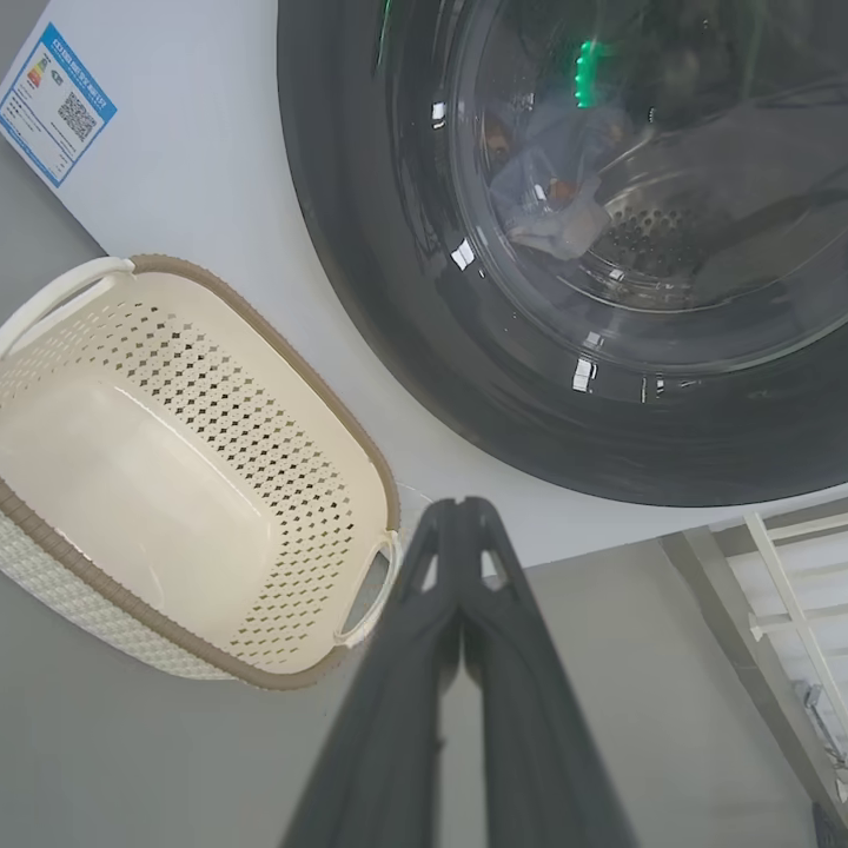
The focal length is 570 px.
Say the depth of the small blue sticker at 55,113. In centimetres, please. Format: JSON
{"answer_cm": 40.5}
How far from the camera would you say the basket is in centimetres? Format: JSON
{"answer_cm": 47.7}
The small blue sticker at 55,113 less wide than 10cm? Format: JSON
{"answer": true}
